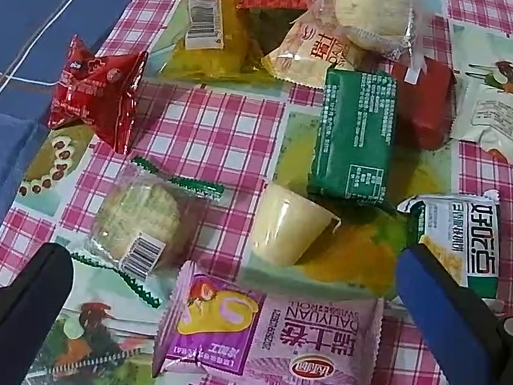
Operator: Would the red triangular pack at (99, 96) have to move leftward in the picture to reach its centre?
(A) yes
(B) no
Robot: (B) no
Operator: Reading the image from left to right, which do you come to first, the purple packet at (272, 338) or the green bar?
(A) the purple packet
(B) the green bar
Robot: (A) the purple packet
Operator: After swapping the positions of the red triangular pack at (99, 96) and the green-and-white pack at (464, 239) in an editor, which side of the red triangular pack at (99, 96) is the green-and-white pack at (464, 239) on, left or right?
(A) left
(B) right
Robot: (A) left
Operator: Would a robot that believes the bagged bun is further right than the green-and-white pack at (464, 239) in this view be mistaken?
(A) no
(B) yes
Robot: (B) yes
Operator: If this photo were rotated a quarter turn clockwise, would the bagged bun end up below or above the round biscuit pack at (139, 220)?
(A) below
(B) above
Robot: (A) below
Operator: If this photo were flipped left-to-right, would the green bar appear to the left or right of the purple packet at (272, 338)?
(A) right
(B) left
Robot: (B) left
